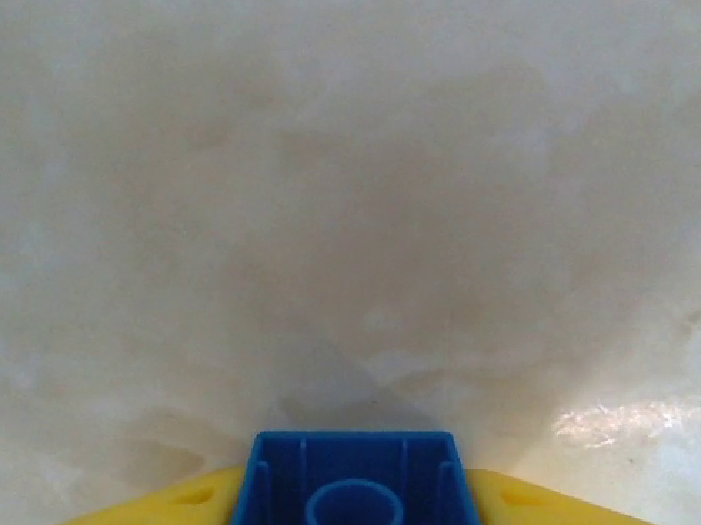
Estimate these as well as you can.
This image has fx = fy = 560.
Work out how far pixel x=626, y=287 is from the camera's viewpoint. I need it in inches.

3.3 in

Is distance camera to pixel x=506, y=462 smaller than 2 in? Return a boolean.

False

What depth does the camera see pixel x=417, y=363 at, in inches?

3.4 in

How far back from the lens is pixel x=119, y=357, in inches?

3.4 in

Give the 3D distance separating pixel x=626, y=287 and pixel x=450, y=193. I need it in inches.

1.2 in

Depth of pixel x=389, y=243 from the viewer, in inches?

3.2 in

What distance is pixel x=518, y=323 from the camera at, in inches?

3.3 in

